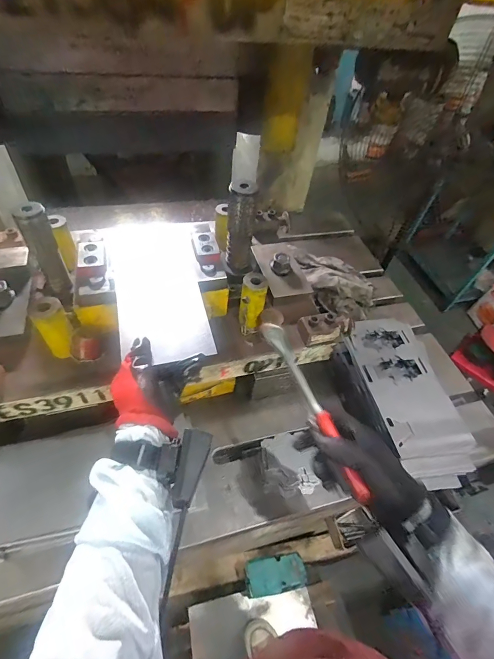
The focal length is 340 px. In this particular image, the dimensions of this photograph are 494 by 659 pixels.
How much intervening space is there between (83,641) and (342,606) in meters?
1.27

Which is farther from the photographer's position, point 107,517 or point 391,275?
point 391,275

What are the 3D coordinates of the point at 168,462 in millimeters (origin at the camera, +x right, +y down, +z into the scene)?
(-76, 128, 329)

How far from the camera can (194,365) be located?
16.94 inches

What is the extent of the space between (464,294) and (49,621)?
2767 millimetres

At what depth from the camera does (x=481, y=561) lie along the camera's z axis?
12.45 inches

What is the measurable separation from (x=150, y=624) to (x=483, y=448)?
652 millimetres

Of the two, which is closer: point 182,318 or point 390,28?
point 390,28

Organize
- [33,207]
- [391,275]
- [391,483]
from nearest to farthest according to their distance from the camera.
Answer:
[391,483], [33,207], [391,275]

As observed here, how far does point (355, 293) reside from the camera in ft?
2.64

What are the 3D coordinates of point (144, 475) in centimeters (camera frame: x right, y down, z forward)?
(-9.7, 13.8, 32.3)

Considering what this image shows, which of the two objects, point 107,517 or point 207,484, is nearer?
point 107,517

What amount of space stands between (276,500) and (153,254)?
1.480ft

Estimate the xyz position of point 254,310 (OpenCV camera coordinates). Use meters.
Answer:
(0.012, -0.031, 0.560)

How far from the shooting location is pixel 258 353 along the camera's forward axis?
57.6 cm

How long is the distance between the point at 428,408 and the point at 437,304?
7.552 feet

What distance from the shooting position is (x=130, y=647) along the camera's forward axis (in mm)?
248

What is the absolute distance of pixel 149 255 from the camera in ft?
1.88

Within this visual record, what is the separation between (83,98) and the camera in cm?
32.5

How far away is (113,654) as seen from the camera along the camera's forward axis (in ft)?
0.76

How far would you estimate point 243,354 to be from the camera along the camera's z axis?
568mm

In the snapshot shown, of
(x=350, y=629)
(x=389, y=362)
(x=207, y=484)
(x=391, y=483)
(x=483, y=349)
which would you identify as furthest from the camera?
(x=350, y=629)

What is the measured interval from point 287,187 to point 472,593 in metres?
0.97
